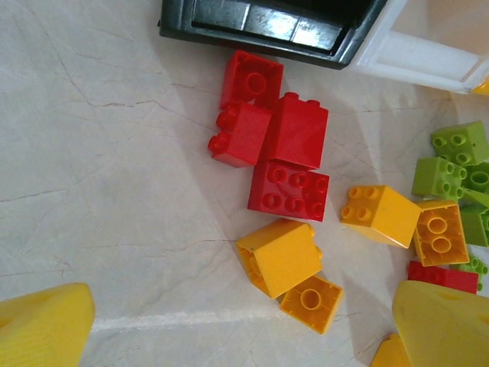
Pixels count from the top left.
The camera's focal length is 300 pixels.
In the photo, the yellow brick at 377,212 is found to the right of the gripper.
For the fingertips to be even with the yellow brick at 377,212, the arm must advance 0.104m.
